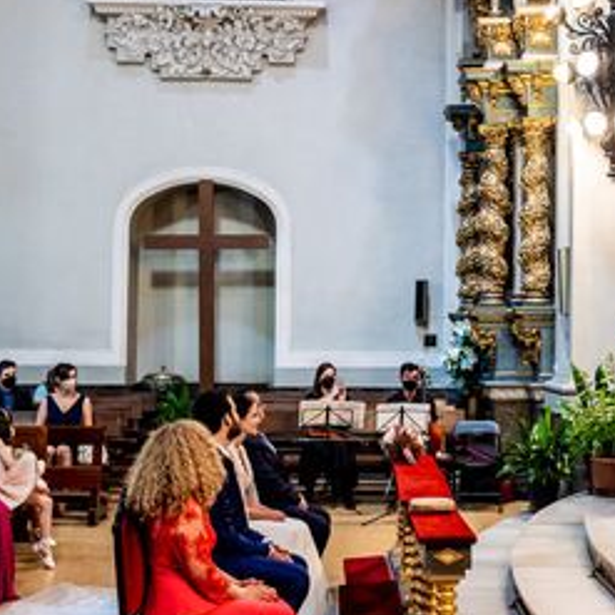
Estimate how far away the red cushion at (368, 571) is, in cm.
641.0
